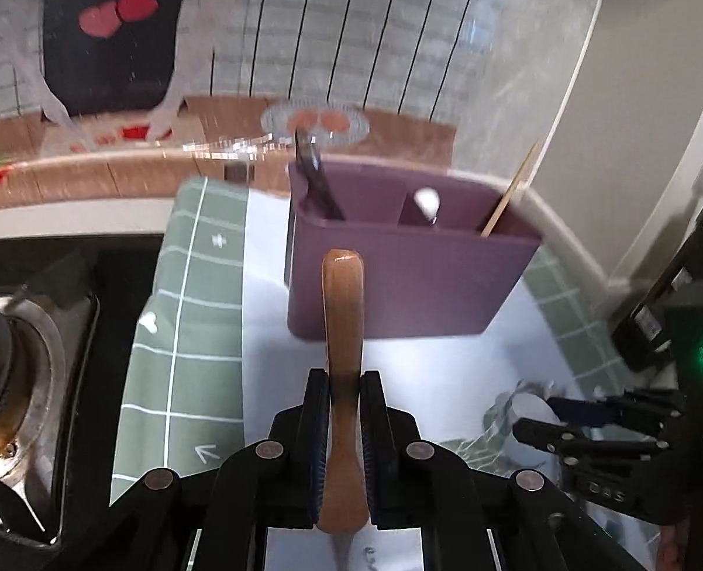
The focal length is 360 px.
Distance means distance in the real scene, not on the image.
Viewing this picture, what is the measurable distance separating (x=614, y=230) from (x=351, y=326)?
0.390m

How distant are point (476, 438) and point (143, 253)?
12.67 inches

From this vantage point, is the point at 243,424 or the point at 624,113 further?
the point at 624,113

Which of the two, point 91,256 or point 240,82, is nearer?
point 91,256

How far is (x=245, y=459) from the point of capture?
0.226 ft

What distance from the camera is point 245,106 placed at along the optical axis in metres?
0.328

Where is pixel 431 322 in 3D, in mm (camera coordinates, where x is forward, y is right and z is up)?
(283, 64, -30)

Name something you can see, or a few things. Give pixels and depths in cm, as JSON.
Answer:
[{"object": "wooden chopstick", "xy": [510, 189], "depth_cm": 28.6}, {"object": "dark utensil", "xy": [317, 177], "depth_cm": 24.1}, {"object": "wooden-handled utensil", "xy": [344, 300], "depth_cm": 9.7}, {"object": "white spoon", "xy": [427, 203], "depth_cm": 27.1}, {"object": "green grid mat", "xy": [183, 311], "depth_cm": 25.1}, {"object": "purple caddy", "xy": [411, 270], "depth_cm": 23.7}]

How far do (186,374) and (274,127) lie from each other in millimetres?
266

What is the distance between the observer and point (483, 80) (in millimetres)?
351

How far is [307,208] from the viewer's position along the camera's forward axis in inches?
8.84

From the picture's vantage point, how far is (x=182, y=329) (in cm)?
24.2

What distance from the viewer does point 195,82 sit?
0.968 ft

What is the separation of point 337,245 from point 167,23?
0.929 ft

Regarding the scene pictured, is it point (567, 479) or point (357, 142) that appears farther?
point (357, 142)

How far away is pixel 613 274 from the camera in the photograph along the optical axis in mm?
338

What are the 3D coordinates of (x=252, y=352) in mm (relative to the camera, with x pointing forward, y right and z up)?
(253, -72, -49)

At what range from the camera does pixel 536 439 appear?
0.199 metres
